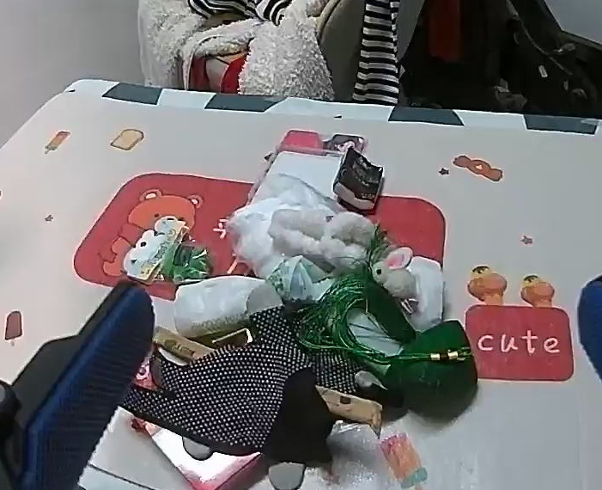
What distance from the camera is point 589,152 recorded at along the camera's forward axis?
0.578 metres

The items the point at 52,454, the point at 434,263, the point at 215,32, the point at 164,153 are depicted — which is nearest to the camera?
the point at 52,454

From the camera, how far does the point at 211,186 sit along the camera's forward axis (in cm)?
61.2

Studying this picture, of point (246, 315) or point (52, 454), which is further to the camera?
point (246, 315)

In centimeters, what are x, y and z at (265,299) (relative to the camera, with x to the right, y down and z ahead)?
(-2.8, 4.4, 42.0)

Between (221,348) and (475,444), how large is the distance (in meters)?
0.204

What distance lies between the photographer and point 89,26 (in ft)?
3.746

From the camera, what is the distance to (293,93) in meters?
0.836

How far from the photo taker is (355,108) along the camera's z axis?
2.291 feet

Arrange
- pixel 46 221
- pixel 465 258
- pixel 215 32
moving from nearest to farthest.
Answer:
pixel 465 258 < pixel 46 221 < pixel 215 32

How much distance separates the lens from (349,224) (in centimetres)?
41.3

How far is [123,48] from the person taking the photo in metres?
1.222

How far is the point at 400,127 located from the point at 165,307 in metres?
0.372

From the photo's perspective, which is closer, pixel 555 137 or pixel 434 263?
pixel 434 263

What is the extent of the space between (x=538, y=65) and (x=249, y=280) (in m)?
0.777

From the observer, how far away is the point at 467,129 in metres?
0.640

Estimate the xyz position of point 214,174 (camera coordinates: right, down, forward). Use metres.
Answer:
(-0.104, -0.081, 0.625)

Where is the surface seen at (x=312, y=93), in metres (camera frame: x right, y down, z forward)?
(0.016, -0.245, 0.835)

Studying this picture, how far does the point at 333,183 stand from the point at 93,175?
31.4 cm

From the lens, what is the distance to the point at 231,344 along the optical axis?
436 mm

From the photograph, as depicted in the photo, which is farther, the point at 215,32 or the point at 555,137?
the point at 215,32

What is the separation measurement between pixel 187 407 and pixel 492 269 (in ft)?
0.986

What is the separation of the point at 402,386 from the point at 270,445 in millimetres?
106
